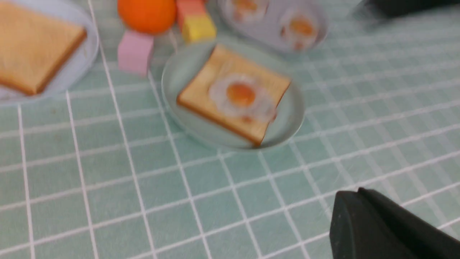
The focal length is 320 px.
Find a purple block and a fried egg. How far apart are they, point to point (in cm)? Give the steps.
Purple block: at (136, 43), depth ≈ 38.6 cm
Fried egg: at (242, 99), depth ≈ 38.8 cm
Gap in the image plane ≈ 14.1 cm
Depth gap = 38.8 − 38.6 = 0.2 cm
Distance = √(gap in the image plane² + depth gap²) = √(14.1² + 0.2²) = 14.1 cm
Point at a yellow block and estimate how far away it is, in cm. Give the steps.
Location: (198, 27)
Opposite edges: (182, 30), (214, 25)
Apparent span = √((214 − 182)² + (30 − 25)²) = 32 px
True span ≈ 4.5 cm
Depth = focal length × true span ÷ apparent span = 320 × 4.5 ÷ 32 = 45.0 cm
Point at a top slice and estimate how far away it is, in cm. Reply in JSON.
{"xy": [40, 39], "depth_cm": 37.1}
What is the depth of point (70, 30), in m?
0.389
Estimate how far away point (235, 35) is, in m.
0.488
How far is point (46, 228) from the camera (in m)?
0.288
